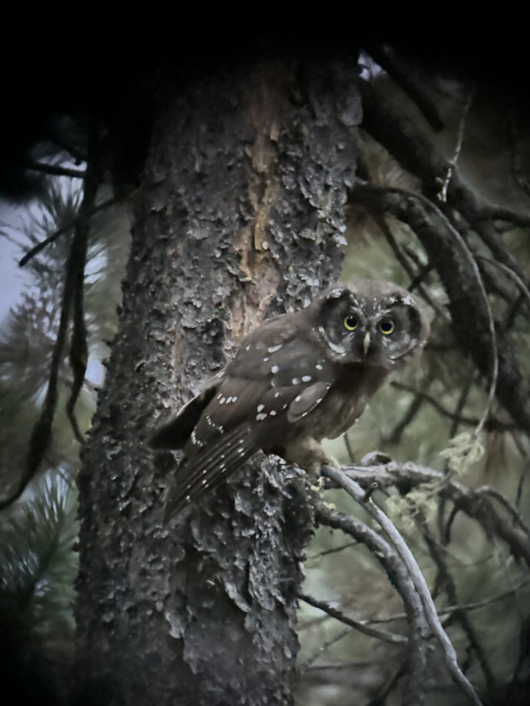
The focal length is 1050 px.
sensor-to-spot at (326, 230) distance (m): 0.875
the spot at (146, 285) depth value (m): 0.873
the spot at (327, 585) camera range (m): 0.844
